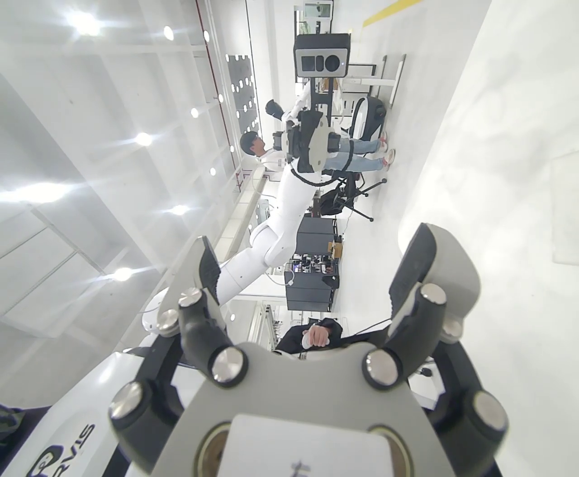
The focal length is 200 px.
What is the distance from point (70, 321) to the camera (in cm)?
277.7

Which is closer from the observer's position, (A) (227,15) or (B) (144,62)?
(B) (144,62)

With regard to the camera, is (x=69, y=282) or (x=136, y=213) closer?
(x=69, y=282)

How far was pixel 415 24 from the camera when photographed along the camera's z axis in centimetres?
190.5

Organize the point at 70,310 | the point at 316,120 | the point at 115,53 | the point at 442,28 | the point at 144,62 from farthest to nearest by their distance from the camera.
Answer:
the point at 144,62 → the point at 115,53 → the point at 70,310 → the point at 442,28 → the point at 316,120

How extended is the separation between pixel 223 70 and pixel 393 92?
4912mm

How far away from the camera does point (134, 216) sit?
3.454m

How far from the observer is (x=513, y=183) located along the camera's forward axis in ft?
0.802

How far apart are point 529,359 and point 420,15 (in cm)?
267.9

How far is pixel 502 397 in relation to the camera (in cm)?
24.3

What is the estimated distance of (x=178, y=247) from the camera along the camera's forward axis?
4299 millimetres

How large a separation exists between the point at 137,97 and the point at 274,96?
122.64 inches

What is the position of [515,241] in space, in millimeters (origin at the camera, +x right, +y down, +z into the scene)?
(247, 22, 239)

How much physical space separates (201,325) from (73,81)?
4.552 metres

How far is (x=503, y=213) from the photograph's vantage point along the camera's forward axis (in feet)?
0.838

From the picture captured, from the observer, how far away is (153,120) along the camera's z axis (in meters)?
3.712

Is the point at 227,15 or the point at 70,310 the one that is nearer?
the point at 70,310

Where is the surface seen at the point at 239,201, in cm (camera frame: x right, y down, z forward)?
(-200.3, -64.3, 599.1)

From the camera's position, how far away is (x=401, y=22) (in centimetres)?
220.1

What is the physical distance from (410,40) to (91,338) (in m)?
5.592

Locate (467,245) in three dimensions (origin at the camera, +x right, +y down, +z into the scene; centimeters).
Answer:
(24.6, 3.5, 30.8)

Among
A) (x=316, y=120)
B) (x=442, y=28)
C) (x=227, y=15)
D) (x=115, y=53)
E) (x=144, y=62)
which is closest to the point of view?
(x=316, y=120)

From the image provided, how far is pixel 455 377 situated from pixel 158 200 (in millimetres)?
4806
